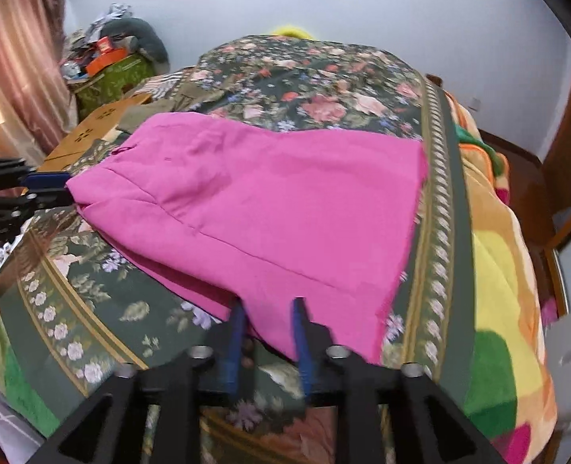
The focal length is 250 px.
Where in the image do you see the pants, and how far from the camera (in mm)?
(273, 205), 191 mm

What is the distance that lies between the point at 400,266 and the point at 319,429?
0.122 m

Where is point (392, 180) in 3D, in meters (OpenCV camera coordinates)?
(0.105, -0.050, 0.220)

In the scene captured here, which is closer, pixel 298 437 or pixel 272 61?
pixel 298 437

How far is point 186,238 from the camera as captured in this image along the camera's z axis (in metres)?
0.151

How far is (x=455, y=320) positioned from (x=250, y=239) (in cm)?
16.7

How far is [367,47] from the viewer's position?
0.533 m

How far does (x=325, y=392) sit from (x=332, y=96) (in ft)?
1.272

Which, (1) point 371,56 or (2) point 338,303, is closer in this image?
(2) point 338,303

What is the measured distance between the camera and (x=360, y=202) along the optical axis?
20.2 cm

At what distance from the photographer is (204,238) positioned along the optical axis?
0.155 metres

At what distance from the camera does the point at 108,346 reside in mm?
95

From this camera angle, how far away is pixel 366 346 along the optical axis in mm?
119

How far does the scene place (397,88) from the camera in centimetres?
39.9

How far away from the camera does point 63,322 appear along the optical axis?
93mm

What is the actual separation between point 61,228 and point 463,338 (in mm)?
357

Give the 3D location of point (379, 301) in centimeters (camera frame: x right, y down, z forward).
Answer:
(5.9, 4.3, 14.1)

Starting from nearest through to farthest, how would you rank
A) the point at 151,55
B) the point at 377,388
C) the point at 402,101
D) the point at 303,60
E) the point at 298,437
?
the point at 377,388, the point at 298,437, the point at 402,101, the point at 303,60, the point at 151,55
